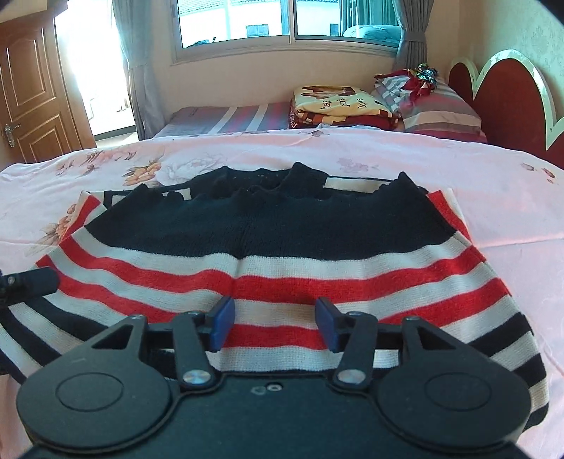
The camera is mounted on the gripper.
Relative to the camera, the spot at x=175, y=238 sits at a depth of 216 mm.
Given the striped knit sweater located at x=282, y=254 and the floral bedspread located at x=493, y=198, the farther one from the lens is the floral bedspread.
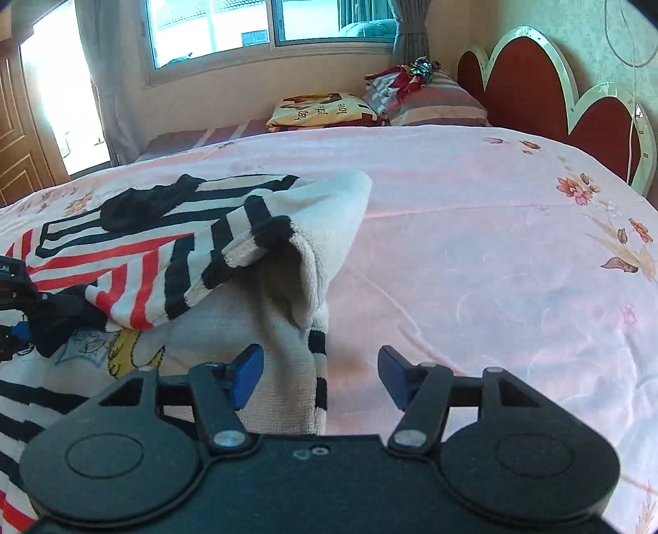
Relative to the camera, the spot at x=397, y=462 sits at a depth of 49 mm.
Given the pink bed located at x=473, y=230 and the spot at x=262, y=51, the farther one from the lens is the spot at x=262, y=51.
